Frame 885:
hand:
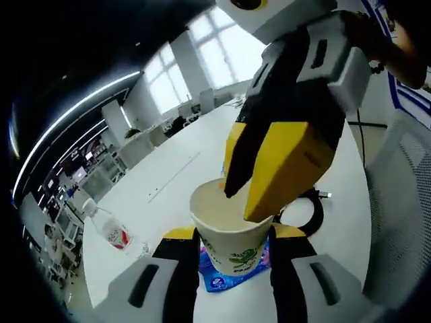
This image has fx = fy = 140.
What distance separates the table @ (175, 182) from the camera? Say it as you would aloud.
eighteen inches
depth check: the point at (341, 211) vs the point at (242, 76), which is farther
the point at (242, 76)
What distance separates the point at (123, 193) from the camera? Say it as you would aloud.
twenty-two inches
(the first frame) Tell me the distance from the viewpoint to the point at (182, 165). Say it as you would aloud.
twenty-two inches
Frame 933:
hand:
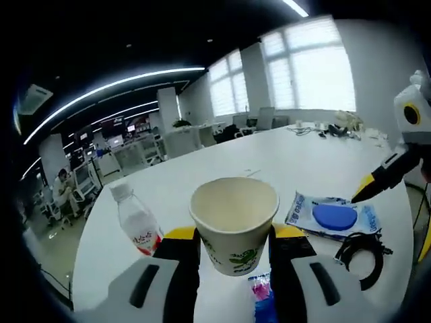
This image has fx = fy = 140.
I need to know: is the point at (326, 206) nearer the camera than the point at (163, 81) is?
yes
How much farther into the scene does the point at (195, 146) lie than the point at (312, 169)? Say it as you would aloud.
sixty inches
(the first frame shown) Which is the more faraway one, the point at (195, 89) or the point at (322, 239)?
the point at (195, 89)
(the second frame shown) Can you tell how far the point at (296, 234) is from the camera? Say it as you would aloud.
three inches
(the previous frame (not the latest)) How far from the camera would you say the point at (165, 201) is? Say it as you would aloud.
fifteen inches
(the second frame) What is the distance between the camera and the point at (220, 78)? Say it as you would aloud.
one hundred forty-five inches
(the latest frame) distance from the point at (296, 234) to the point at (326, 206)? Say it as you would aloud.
ten inches
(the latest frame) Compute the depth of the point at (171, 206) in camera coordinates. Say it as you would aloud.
fifteen inches
